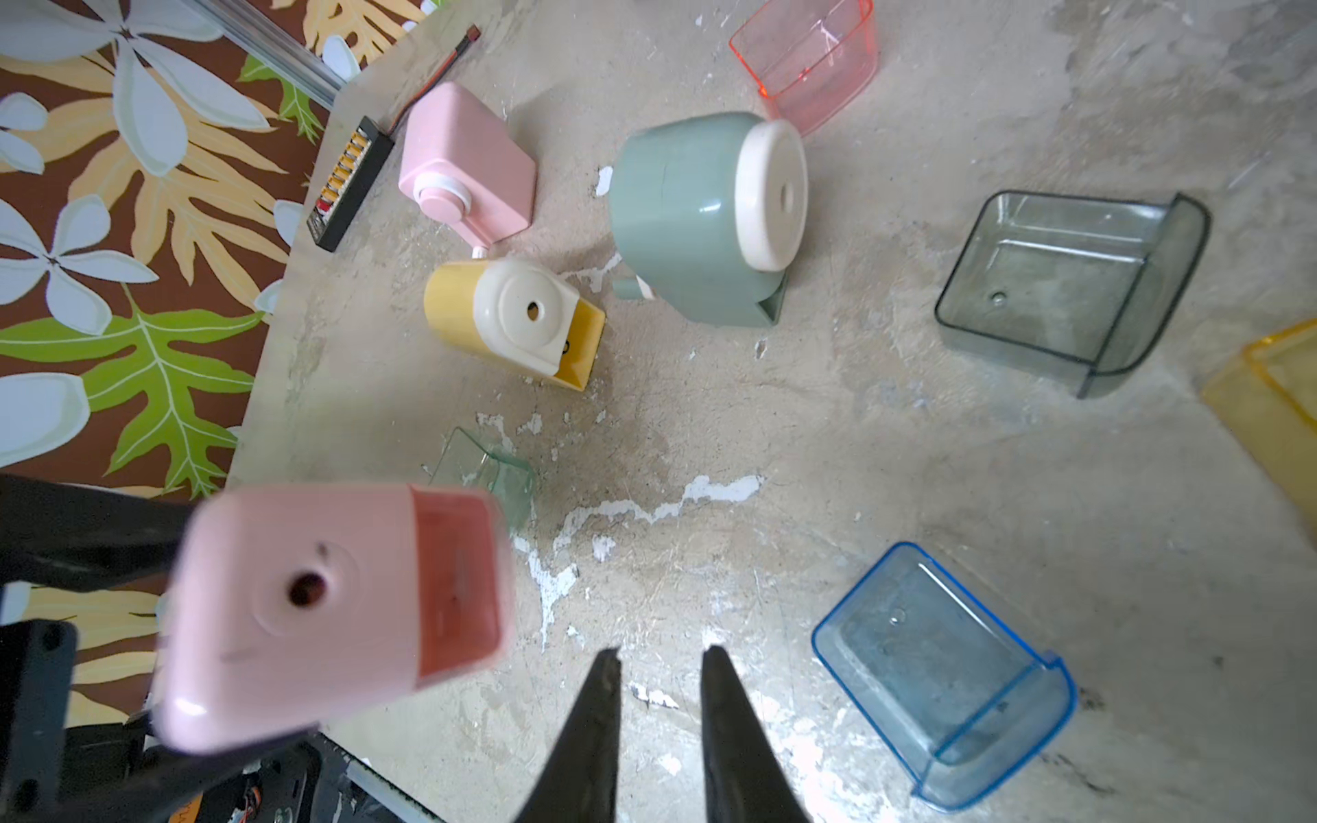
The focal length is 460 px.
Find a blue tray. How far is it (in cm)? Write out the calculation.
Pixel: (967, 701)
Edges: (882, 737), (995, 617)
Apparent size = √((995 - 882)² + (737 - 617)²) = 165 px
True size ≈ 5.7 cm
Depth = focal length × true size / apparent size = 460 × 5.7 / 165 = 15.9 cm
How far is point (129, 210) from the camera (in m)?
0.541
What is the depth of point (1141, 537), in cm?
14.5
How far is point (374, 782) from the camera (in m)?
0.305
